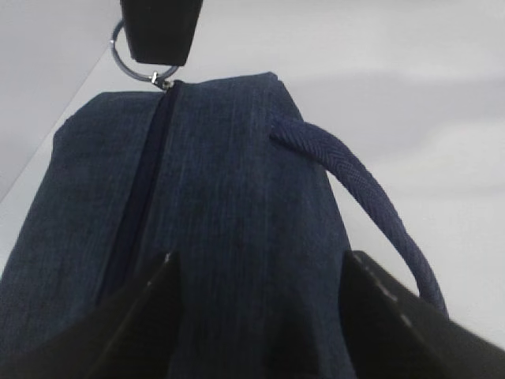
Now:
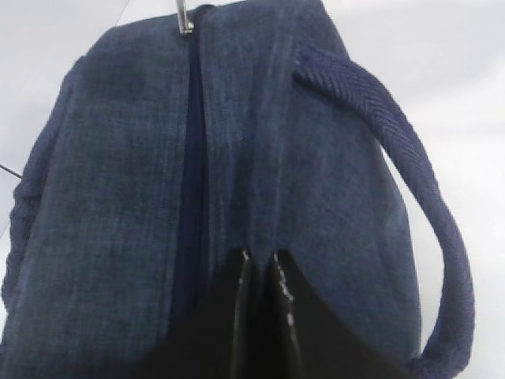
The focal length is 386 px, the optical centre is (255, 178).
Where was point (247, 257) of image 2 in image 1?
moved
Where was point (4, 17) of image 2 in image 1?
out of view
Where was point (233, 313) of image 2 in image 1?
on the gripper
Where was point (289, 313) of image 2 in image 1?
on the gripper
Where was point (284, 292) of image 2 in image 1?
on the gripper
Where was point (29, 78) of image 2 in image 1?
out of view
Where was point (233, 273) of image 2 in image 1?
on the gripper
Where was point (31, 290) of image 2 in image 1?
out of view
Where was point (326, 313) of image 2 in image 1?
on the gripper
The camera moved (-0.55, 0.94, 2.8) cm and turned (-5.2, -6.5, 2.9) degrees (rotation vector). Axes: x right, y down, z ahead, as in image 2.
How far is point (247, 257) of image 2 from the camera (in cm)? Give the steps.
Same point in image 1: it moved, so can't triangulate
Estimated depth ≈ 10.7 cm
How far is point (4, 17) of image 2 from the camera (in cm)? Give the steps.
Same point in image 1: out of view, so can't triangulate
Estimated depth ≈ 41.7 cm
